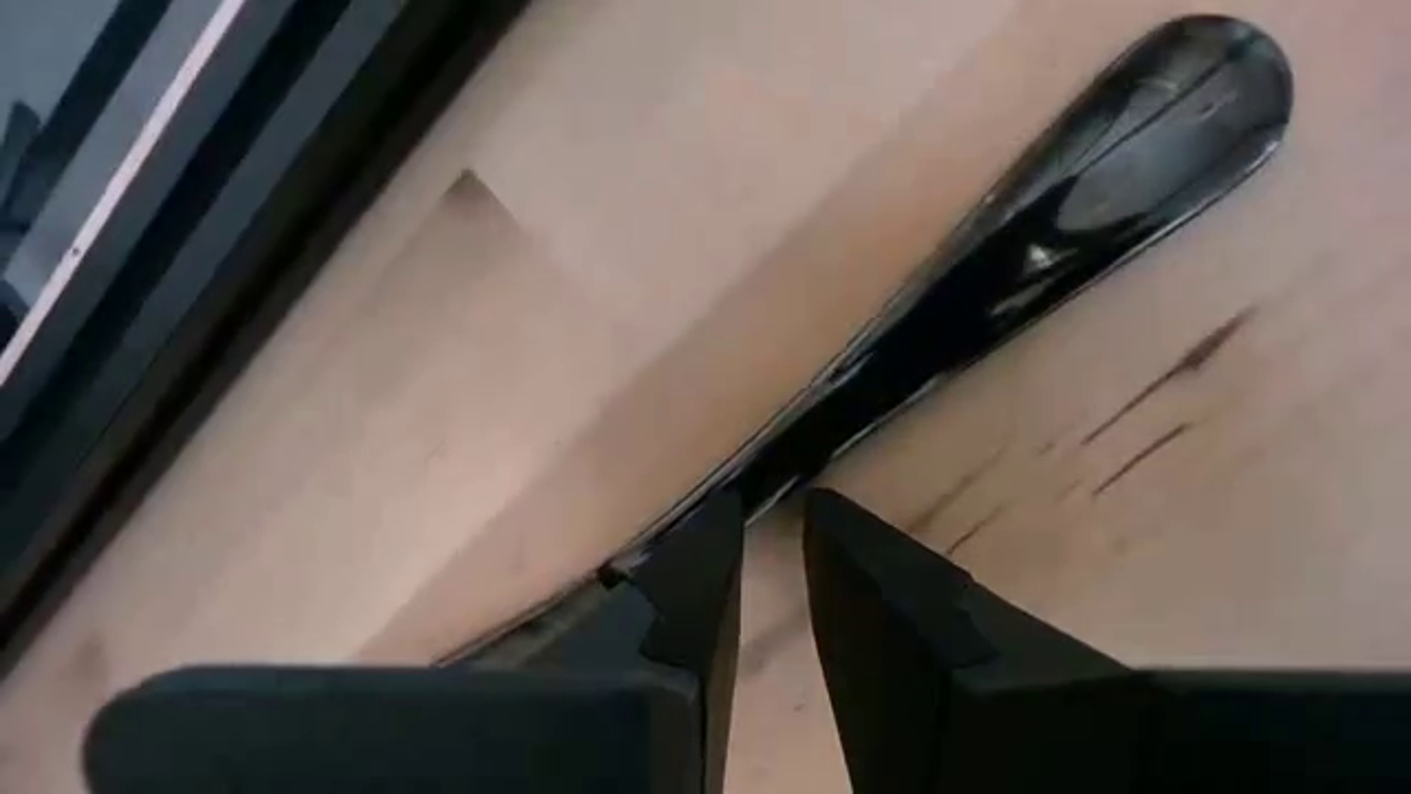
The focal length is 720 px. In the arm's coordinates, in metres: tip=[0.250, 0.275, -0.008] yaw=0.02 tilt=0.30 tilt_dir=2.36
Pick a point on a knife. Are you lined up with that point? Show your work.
Knife: at (1037, 210)
Going straight down, the gripper lands at: (777, 528)
Offset right in the picture ~ 0.033 m
Offset up in the picture ~ 0.045 m
Picture right, in the arm's axes = (cos(yaw), sin(yaw)) = (cos(0.02), sin(0.02)) = (1.000, 0.020)
Picture up, in the arm's axes = (-sin(yaw), cos(yaw)) = (-0.020, 1.000)
Move = offset right * picture right + offset up * picture up = 0.033 * (1.000, 0.020) + 0.045 * (-0.020, 1.000) = (0.032, 0.046) m
Target = tip + move = (0.250, 0.275) + (0.032, 0.046) = (0.282, 0.321) m
Distance to move = sqrt(0.032**2 + 0.046**2) = 0.056 m
Lined up (within 0.02 m)? 0.056 >= 0.02, so no
